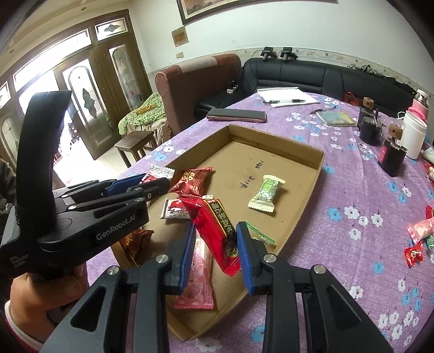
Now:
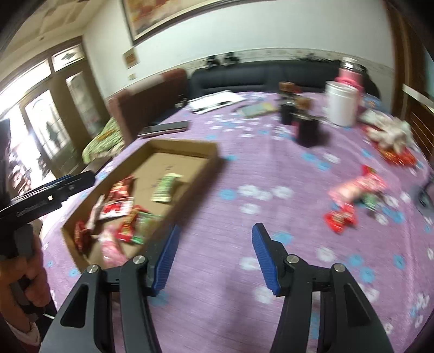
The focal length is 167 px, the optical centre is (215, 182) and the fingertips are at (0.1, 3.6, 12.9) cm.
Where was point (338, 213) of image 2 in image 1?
[413, 249]
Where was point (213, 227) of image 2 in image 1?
[323, 251]
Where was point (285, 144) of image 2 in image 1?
[372, 167]
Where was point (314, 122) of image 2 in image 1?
[401, 152]
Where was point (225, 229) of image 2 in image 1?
[334, 254]
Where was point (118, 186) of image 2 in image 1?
[189, 176]
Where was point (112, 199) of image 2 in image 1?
[176, 192]
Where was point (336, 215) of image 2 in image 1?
[412, 251]
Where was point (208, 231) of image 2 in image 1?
[320, 256]
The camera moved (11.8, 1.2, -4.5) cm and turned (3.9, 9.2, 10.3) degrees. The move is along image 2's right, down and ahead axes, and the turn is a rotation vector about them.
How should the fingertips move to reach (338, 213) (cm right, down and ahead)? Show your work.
In image 1: (413, 249)
Lens distortion: too large to triangulate
Estimated depth: about 16.7 cm
Right of the camera: about 15.4 cm
Down from the camera: about 3.8 cm
Offset = (right, down, depth) - fingertips = (15.4, 3.8, 16.7) - (0.1, 3.6, 12.9) = (15.3, 0.2, 3.8) cm
If I closed now, would that point be between the fingertips? no
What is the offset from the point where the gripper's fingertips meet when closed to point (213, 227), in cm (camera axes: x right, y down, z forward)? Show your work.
In image 1: (323, 251)
Lens distortion: too large to triangulate
Estimated depth: about 21.3 cm
Right of the camera = (x - centre x) * depth / focal length = (213 - 215) * 21.3 / 167 = -0.3 cm
Down from the camera = (y - centre y) * depth / focal length = (227 - 182) * 21.3 / 167 = 5.7 cm
Offset = (right, down, depth) - fingertips = (-0.3, 5.7, 21.3) - (0.1, 3.6, 12.9) = (-0.4, 2.1, 8.4) cm
If I closed now, would that point be between the fingertips? no
